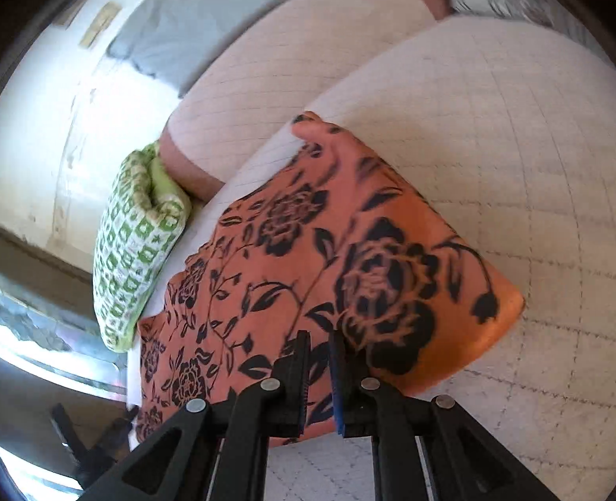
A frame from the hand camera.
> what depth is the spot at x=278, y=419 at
Roughly 6.3 centimeters.
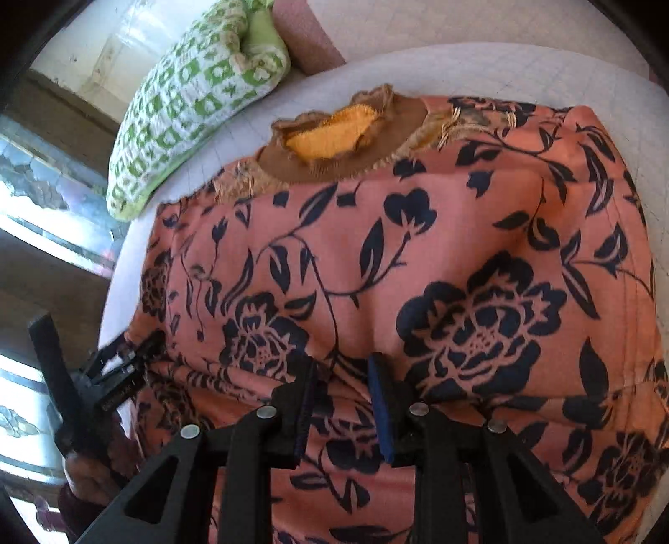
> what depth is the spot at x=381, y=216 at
Roughly 11.9 centimeters.
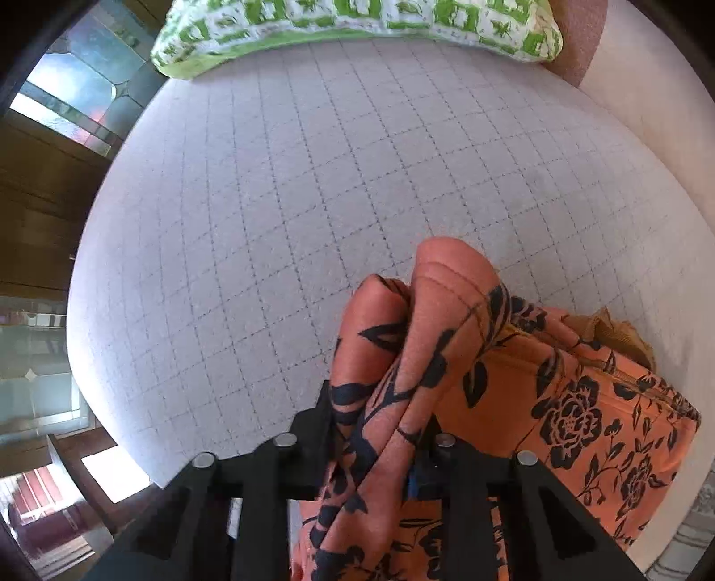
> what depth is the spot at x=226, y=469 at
Roughly 6.8 centimeters.
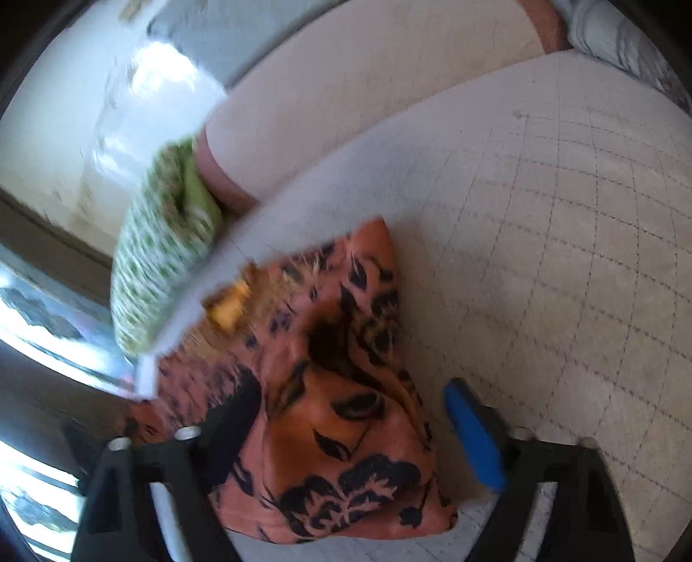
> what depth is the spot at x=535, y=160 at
Roughly 15.5 centimeters.
